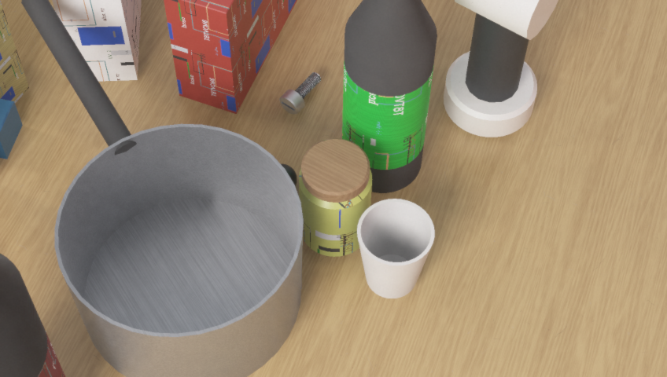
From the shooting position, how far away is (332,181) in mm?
1016

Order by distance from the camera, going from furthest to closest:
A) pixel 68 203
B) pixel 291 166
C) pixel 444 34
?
pixel 444 34, pixel 291 166, pixel 68 203

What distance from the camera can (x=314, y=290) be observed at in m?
1.081

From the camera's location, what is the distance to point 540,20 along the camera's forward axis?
3.449 feet

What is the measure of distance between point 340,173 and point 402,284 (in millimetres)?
113

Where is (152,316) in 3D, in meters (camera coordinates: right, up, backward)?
(-0.157, -0.111, -1.062)

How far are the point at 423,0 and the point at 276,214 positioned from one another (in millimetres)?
319

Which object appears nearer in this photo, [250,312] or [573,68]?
[250,312]

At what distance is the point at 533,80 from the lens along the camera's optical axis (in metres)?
1.166

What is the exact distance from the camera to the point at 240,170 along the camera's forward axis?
107.2cm

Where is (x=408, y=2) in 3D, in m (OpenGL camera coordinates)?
(0.059, 0.145, -0.951)

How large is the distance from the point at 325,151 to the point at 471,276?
7.11 inches

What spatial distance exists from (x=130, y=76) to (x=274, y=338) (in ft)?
1.091

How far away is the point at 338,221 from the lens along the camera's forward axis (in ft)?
3.419

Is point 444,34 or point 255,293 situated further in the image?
point 444,34

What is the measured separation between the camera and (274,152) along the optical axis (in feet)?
3.807

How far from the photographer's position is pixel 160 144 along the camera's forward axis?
3.447 feet

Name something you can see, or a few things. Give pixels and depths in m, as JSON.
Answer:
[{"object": "jar", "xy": [333, 195], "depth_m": 1.011}, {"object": "pot", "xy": [175, 239], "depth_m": 1.104}]
